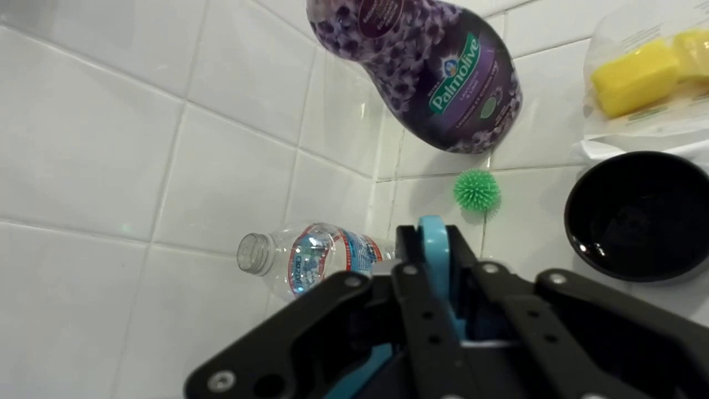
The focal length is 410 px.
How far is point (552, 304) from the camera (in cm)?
11.4
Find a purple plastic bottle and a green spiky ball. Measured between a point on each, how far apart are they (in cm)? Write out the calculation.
Purple plastic bottle: pixel (432, 54), depth ≈ 28.5 cm
Green spiky ball: pixel (476, 192), depth ≈ 35.0 cm
Offset in the image plane ≈ 10.7 cm
Depth offset = 35.0 - 28.5 = 6.5 cm
Total distance = √(offset in the image plane² + depth offset²) = √(10.7² + 6.5²) = 12.5 cm
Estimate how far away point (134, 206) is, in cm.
29.1
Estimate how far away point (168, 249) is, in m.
0.309
